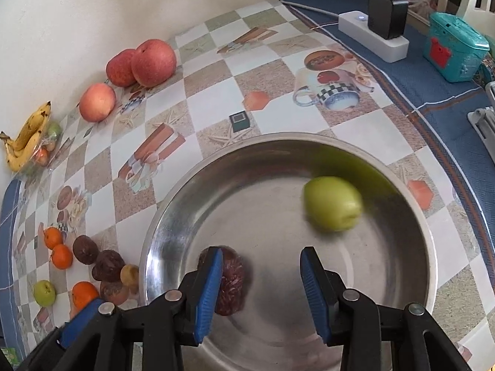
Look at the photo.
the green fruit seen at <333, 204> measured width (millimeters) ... 46
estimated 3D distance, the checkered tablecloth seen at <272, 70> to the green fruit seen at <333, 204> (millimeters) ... 190
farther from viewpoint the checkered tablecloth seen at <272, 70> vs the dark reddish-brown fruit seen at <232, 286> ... checkered tablecloth
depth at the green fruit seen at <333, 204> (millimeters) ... 156
